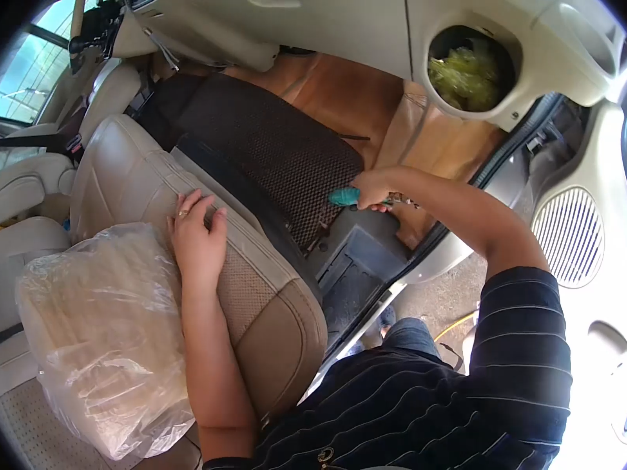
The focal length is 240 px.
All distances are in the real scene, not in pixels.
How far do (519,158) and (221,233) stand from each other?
0.623m

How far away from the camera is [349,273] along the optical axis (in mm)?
829

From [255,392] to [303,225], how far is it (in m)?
0.476

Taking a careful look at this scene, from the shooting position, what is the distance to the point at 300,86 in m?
0.679

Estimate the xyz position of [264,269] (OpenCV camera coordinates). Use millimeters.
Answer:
(-58, 41, 280)

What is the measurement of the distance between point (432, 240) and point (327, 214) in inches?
11.62

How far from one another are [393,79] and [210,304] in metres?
0.810

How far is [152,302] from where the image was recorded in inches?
9.07

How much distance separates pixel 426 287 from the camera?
47.08 inches

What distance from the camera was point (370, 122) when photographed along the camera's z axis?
2.147 ft

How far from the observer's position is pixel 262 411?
25.9cm

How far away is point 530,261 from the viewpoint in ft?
0.533

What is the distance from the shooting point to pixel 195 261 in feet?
0.797

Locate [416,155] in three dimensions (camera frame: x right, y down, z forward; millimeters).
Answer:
(222, -177, 475)

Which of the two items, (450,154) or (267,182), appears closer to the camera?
(450,154)

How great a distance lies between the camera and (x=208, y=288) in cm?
24.6

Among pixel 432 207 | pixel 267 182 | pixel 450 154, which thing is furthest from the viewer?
pixel 267 182

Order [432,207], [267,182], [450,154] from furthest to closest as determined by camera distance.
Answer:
[267,182]
[450,154]
[432,207]

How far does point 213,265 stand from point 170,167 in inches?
8.94

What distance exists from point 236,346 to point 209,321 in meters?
0.060

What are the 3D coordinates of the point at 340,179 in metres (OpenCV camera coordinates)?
(0.079, -0.165, 0.700)

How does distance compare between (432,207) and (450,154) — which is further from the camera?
(450,154)
